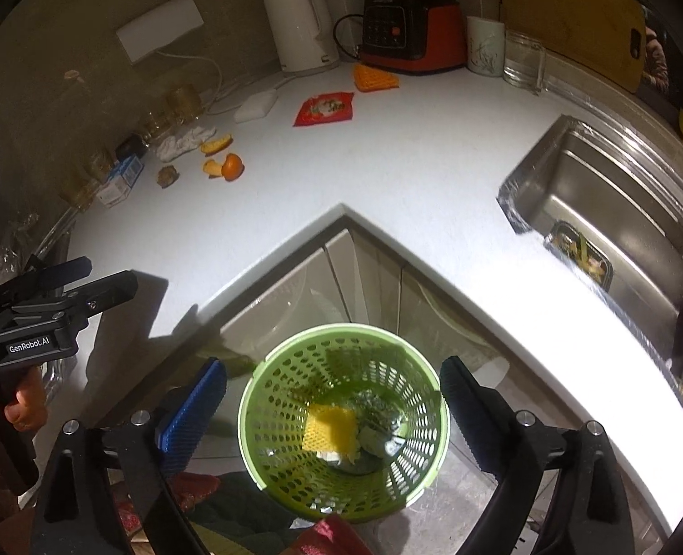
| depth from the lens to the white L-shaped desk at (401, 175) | 28 centimeters. |
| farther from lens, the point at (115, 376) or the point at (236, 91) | The point at (236, 91). |
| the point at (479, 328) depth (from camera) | 22 centimeters. |
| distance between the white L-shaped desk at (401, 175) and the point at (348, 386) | 42 centimeters. |
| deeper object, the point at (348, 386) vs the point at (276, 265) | The point at (348, 386). |
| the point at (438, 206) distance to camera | 25 centimeters. |
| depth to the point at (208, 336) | 26 centimeters. |
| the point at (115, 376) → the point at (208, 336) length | 12 centimeters. |
